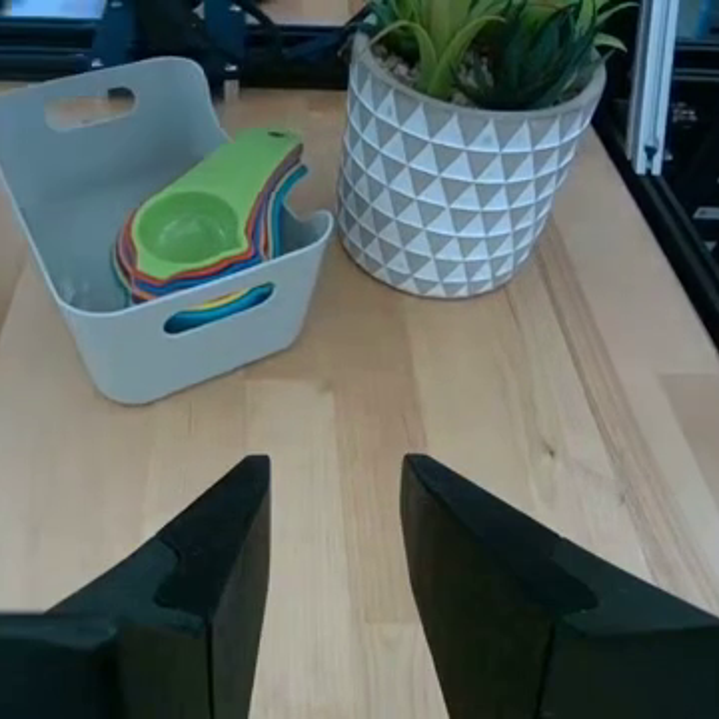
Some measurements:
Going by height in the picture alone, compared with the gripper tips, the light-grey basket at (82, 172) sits higher.
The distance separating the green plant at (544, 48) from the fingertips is 0.276 m.
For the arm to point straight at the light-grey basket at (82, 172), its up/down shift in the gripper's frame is 0.031 m up.
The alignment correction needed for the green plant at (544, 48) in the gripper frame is 0.115 m right and 0.092 m up.
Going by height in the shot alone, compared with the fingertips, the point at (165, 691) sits lower.
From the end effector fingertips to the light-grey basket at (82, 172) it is 0.365 m.
